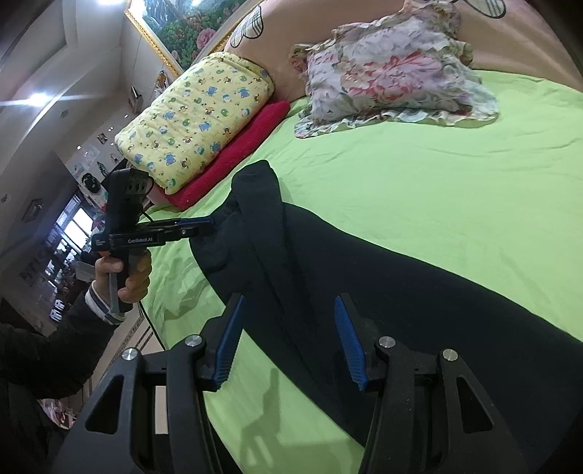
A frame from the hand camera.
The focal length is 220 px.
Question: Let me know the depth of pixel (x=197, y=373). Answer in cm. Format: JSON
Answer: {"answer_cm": 6.3}

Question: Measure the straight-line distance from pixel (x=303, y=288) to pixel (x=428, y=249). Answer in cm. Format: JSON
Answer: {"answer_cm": 13.1}

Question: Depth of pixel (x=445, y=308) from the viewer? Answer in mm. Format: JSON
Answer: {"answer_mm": 130}

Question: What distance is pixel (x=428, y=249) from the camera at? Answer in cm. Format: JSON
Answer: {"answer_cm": 18.4}

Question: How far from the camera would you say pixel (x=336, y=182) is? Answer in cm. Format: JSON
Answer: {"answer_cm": 32.1}

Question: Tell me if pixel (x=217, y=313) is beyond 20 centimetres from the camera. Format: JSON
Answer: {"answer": true}

